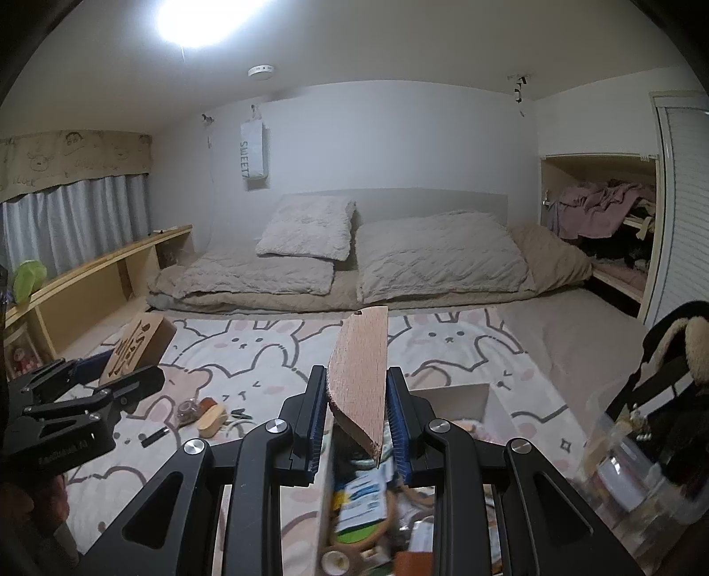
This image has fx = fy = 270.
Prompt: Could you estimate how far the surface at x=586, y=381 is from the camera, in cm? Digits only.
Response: 46.9

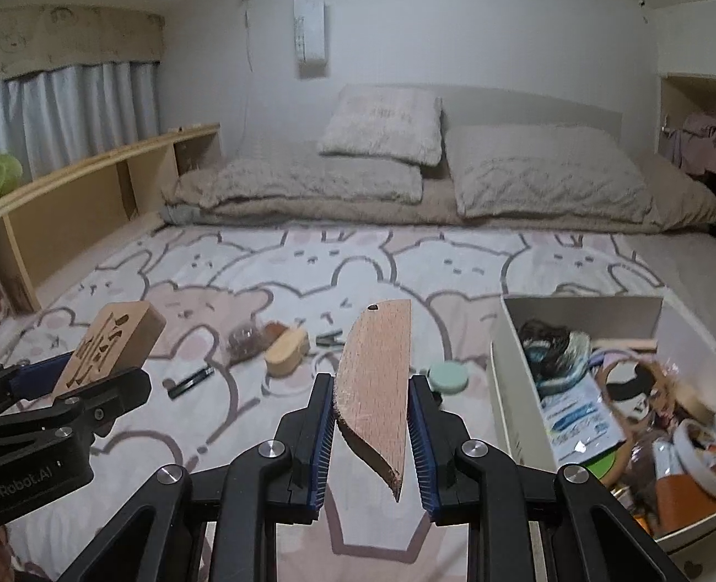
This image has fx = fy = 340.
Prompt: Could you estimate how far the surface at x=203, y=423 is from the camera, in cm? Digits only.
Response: 37.0

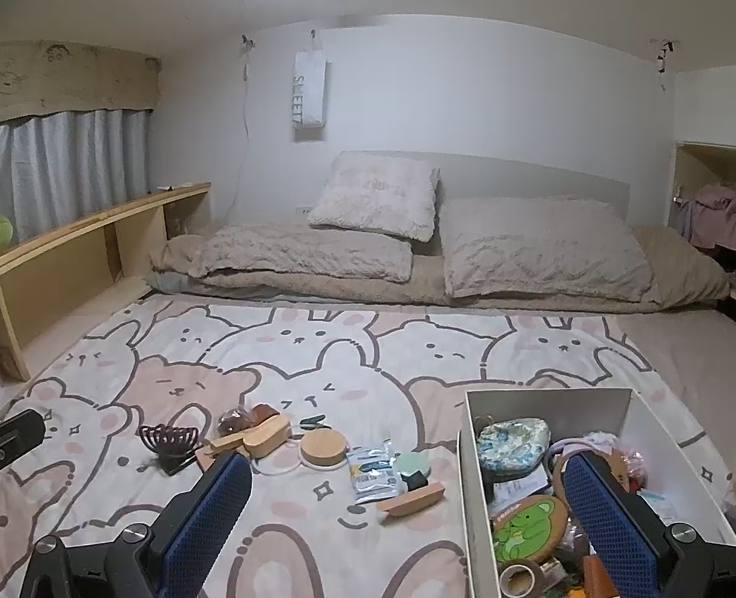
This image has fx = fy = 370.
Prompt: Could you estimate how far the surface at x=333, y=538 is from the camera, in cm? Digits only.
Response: 36.5

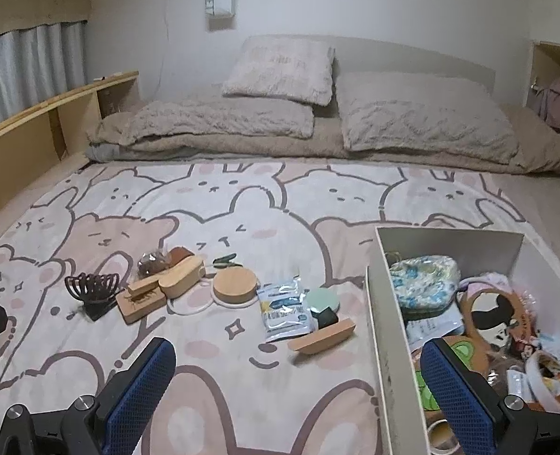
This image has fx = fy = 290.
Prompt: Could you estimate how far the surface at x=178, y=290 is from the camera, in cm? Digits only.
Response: 42.0

